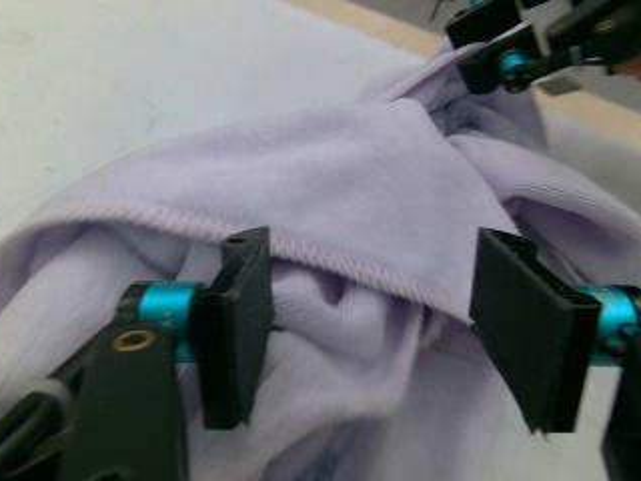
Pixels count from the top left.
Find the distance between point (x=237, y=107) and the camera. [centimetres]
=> 27.3 cm
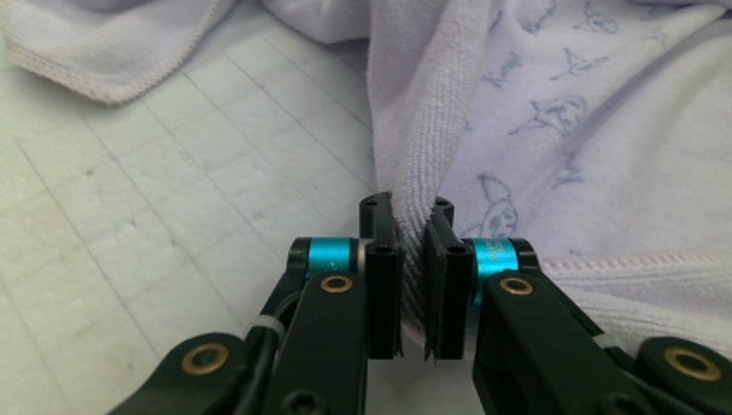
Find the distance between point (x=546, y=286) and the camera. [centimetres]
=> 7.0 cm
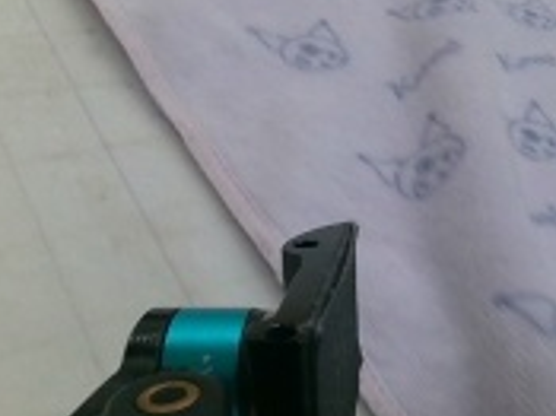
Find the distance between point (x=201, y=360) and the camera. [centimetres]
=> 7.9 cm
